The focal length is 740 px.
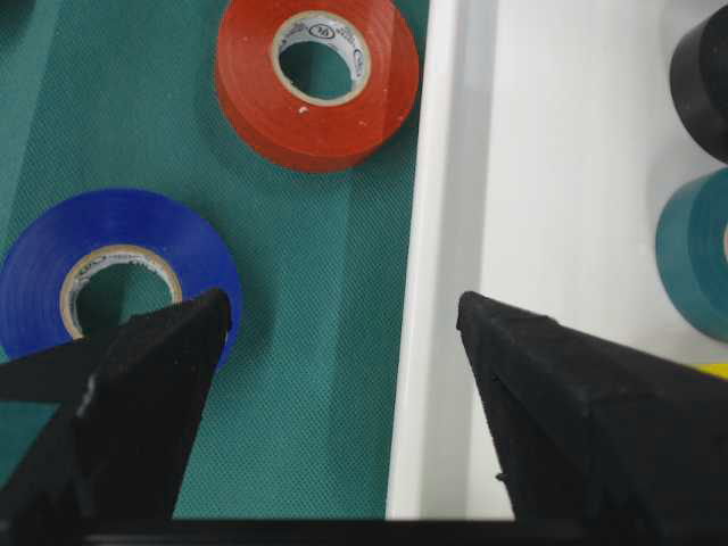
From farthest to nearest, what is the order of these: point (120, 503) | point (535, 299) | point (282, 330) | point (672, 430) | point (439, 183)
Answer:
point (535, 299)
point (282, 330)
point (439, 183)
point (120, 503)
point (672, 430)

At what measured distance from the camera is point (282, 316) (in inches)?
10.48

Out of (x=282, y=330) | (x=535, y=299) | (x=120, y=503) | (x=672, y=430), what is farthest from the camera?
(x=535, y=299)

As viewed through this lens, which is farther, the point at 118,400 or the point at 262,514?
the point at 262,514

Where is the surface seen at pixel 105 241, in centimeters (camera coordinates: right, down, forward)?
(-8.2, -1.4, 23.8)

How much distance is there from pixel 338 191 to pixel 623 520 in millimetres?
206

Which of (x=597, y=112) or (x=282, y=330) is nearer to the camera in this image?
(x=282, y=330)

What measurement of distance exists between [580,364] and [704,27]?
26.9 cm

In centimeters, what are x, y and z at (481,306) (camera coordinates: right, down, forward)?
(2.3, 0.4, 14.2)

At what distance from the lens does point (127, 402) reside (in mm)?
104

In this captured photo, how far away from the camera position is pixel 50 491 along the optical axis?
83 mm

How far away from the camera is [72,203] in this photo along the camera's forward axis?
9.30 inches

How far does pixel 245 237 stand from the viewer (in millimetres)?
268

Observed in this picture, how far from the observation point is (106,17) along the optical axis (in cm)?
26.9

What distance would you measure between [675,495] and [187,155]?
0.22 metres

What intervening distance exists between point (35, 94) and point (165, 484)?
0.19 m

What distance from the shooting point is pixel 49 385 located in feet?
0.31

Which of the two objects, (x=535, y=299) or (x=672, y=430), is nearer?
(x=672, y=430)

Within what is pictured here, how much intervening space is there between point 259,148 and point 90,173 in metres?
0.06

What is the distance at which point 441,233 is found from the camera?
0.795 feet

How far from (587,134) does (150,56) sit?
6.97 inches

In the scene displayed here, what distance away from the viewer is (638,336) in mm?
298

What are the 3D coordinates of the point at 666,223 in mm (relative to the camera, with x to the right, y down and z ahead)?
(126, -25, 305)
